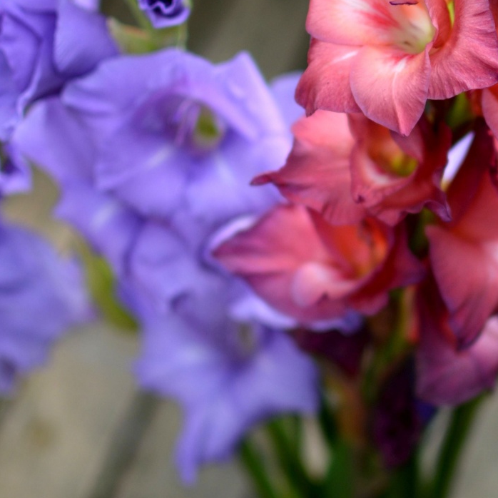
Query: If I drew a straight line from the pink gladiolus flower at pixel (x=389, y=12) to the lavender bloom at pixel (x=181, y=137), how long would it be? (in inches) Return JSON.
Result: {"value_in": 5.3}
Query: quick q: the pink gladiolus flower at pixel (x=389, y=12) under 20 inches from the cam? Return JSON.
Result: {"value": false}
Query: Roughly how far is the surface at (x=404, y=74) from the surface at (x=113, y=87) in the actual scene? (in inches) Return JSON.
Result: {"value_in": 6.1}
